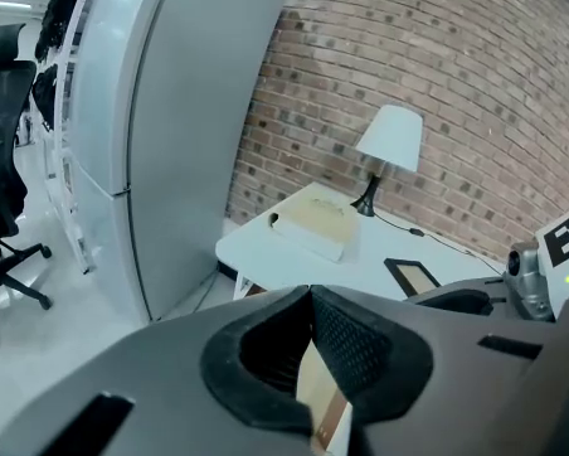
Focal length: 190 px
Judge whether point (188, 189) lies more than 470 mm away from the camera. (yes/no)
Yes
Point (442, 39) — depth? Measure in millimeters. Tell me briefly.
The distance from the camera to point (442, 39) is 348 mm.
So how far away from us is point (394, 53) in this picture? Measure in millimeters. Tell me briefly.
From where the picture was taken, point (394, 53) is about 454 mm away.
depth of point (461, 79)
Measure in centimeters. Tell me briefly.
Seen from the camera, point (461, 79) lies at a depth of 39.2 cm.
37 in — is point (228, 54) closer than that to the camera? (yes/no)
Yes
